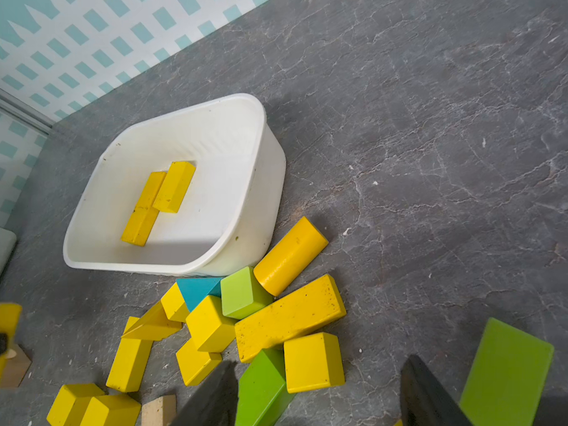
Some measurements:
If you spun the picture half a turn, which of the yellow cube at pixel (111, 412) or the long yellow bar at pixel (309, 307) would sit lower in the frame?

the long yellow bar

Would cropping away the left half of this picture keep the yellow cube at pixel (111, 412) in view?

no

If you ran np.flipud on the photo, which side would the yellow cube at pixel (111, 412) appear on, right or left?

left

